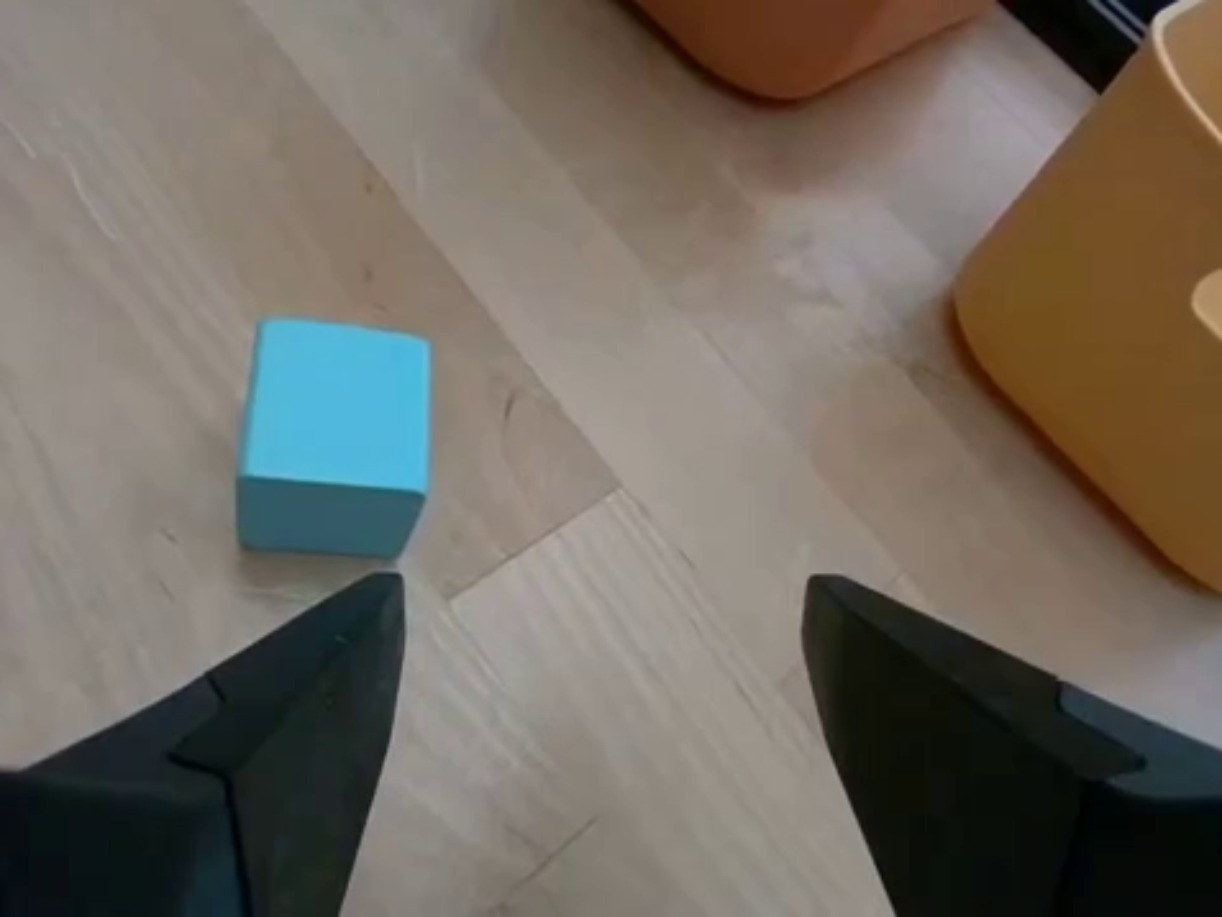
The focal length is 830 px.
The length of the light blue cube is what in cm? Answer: About 4.1 centimetres.
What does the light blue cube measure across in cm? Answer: About 2.9 centimetres.
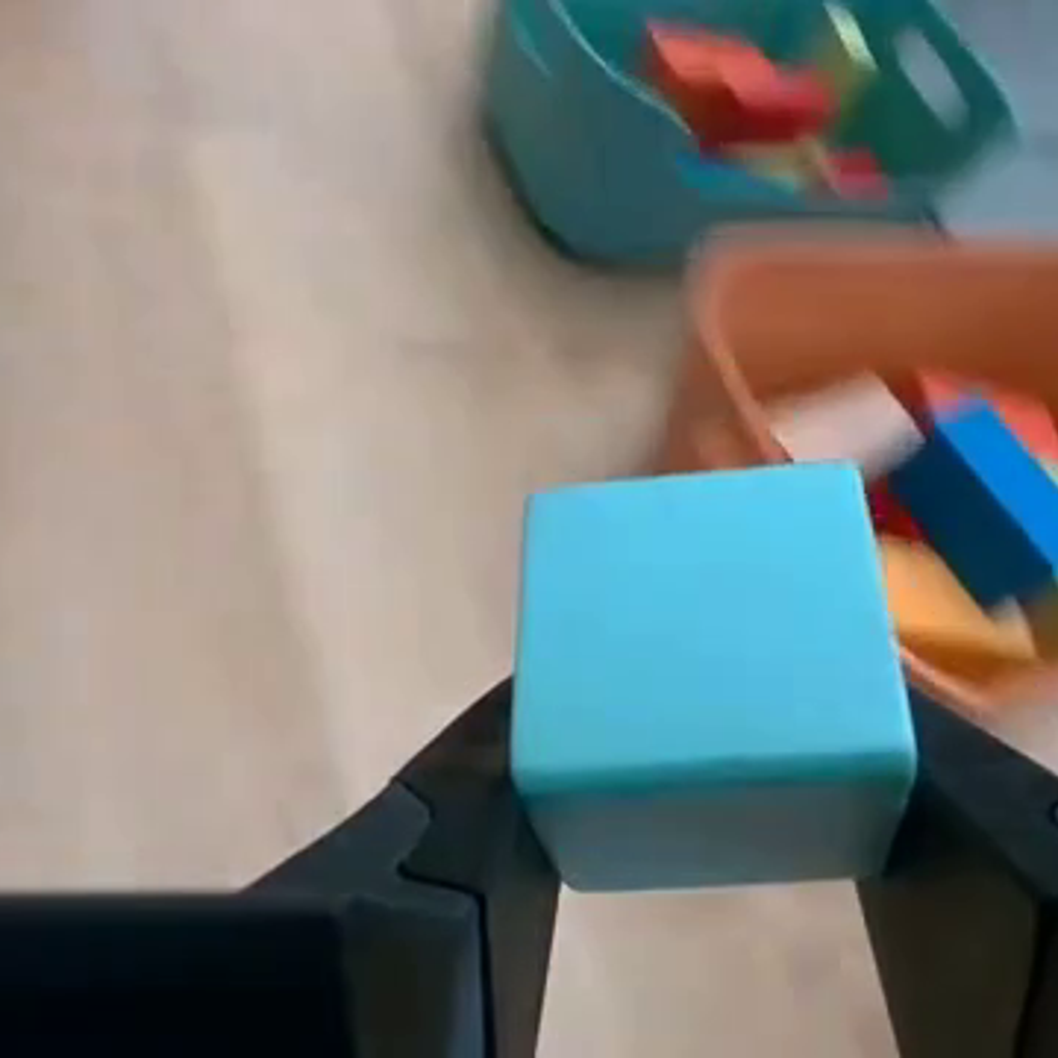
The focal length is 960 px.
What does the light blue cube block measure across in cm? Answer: About 3.2 centimetres.
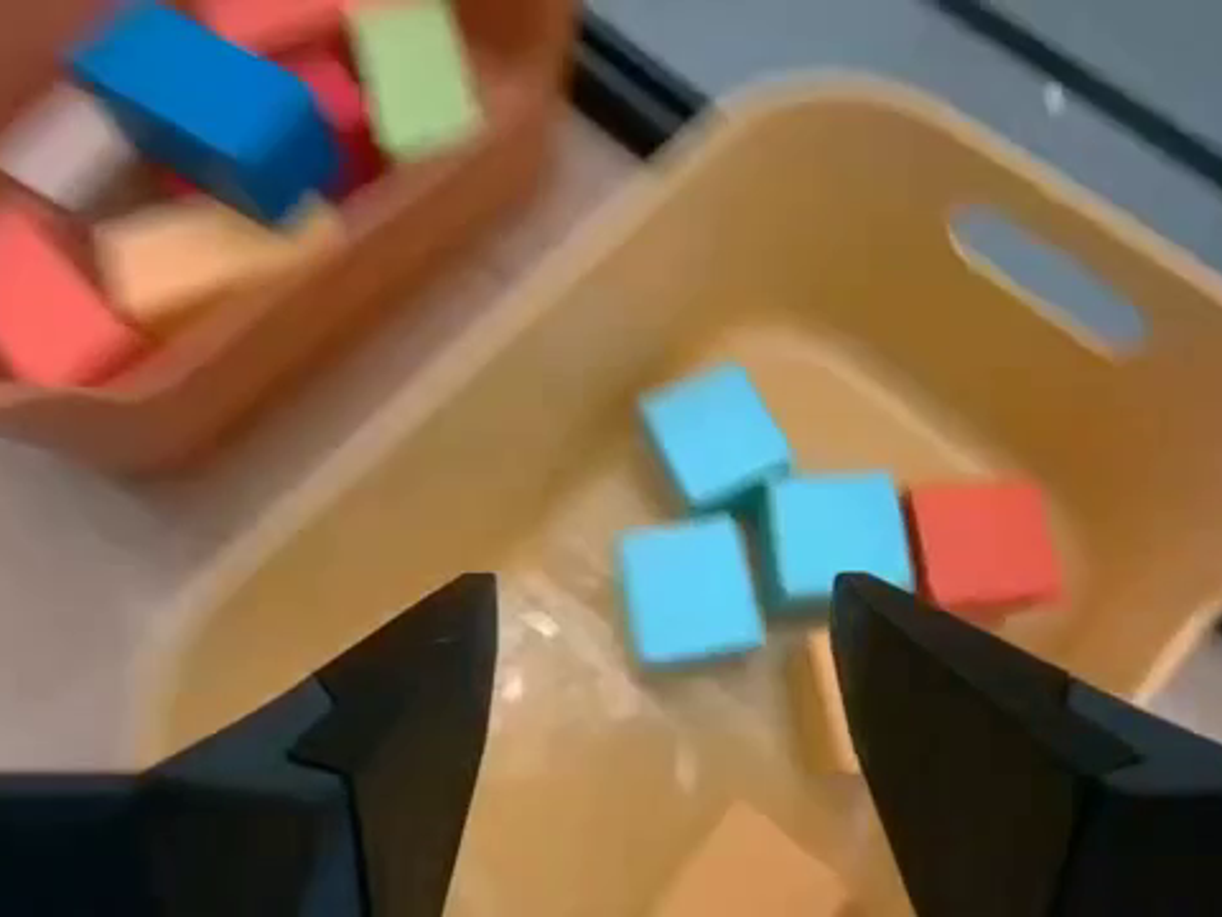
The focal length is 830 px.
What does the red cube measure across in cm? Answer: About 3.1 centimetres.
